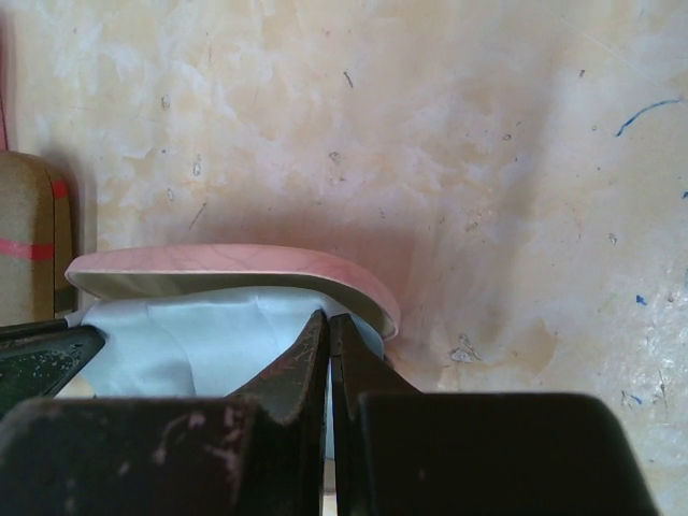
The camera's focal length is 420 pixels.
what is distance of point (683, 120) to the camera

Approximately 0.124 m.

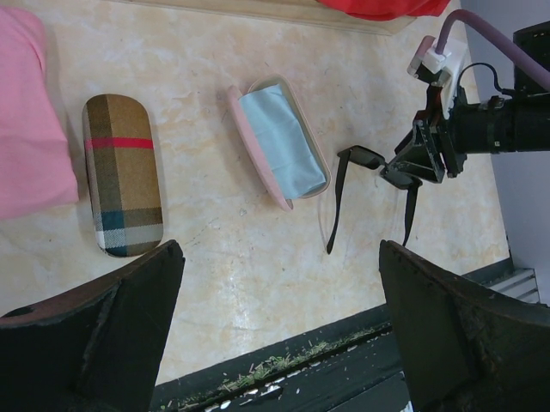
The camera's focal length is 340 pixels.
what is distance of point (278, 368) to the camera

Approximately 0.424 m.

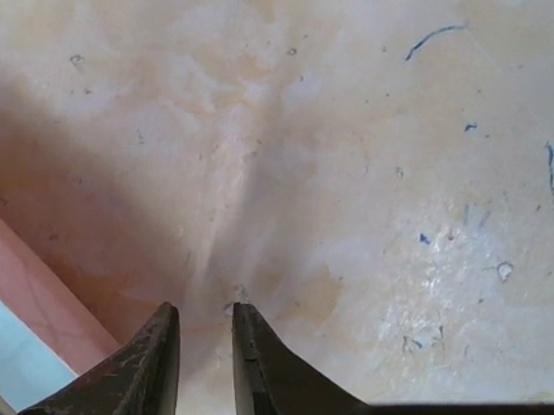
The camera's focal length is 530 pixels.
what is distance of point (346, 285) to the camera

Approximately 0.172 m.

